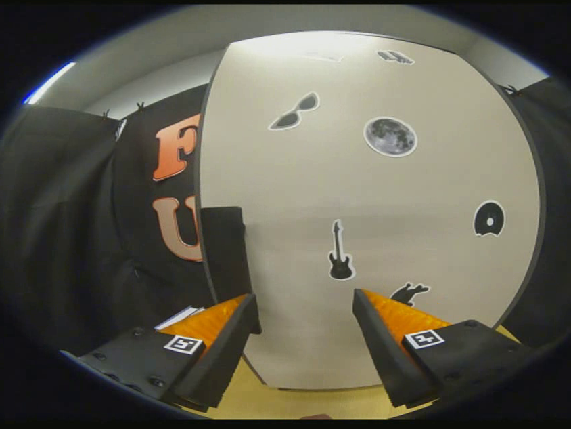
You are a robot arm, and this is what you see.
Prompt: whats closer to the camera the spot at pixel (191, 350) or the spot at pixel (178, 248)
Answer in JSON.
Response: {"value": "spot at pixel (191, 350)"}

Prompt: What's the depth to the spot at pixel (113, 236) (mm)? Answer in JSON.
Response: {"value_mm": 890}

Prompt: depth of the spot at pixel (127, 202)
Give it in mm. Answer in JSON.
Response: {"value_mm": 934}

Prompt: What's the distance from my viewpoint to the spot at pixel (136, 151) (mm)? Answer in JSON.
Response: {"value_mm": 941}

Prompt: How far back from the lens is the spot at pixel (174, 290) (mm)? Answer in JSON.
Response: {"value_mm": 890}

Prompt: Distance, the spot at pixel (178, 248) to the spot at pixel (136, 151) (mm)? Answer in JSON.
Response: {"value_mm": 646}

